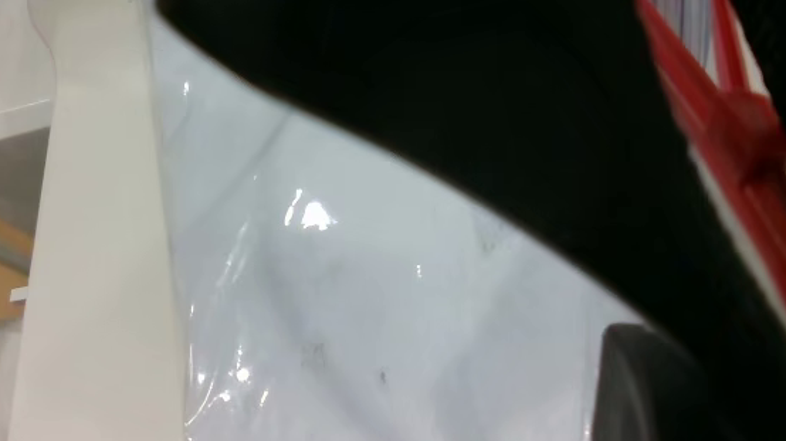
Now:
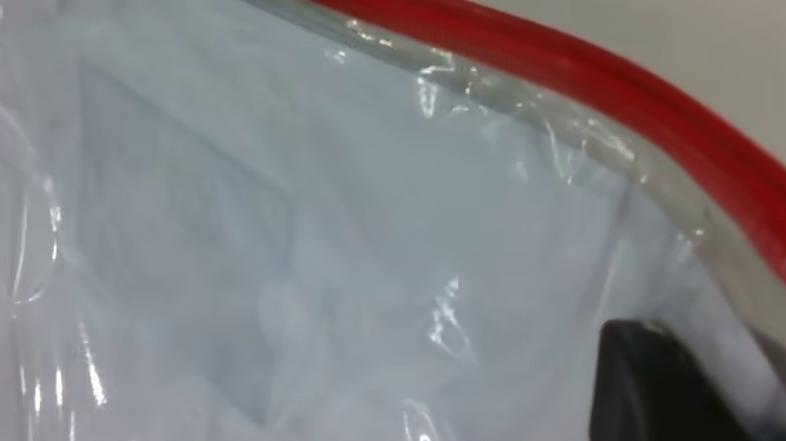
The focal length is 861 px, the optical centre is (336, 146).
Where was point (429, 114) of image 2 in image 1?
out of view
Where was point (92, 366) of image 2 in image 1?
out of view
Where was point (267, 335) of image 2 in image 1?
out of view
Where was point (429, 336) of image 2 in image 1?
out of view
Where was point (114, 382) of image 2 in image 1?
out of view
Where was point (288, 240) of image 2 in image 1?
out of view
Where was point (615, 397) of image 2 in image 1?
on the gripper
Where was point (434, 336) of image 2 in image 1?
out of view
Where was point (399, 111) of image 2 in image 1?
out of view
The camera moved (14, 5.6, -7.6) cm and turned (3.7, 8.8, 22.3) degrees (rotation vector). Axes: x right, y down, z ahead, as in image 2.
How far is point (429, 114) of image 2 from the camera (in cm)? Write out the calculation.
Match in image 1: out of view, so can't triangulate
Estimated depth ≈ 26.9 cm
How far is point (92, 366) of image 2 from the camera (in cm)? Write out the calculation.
Match in image 1: out of view, so can't triangulate
Estimated depth ≈ 30.3 cm
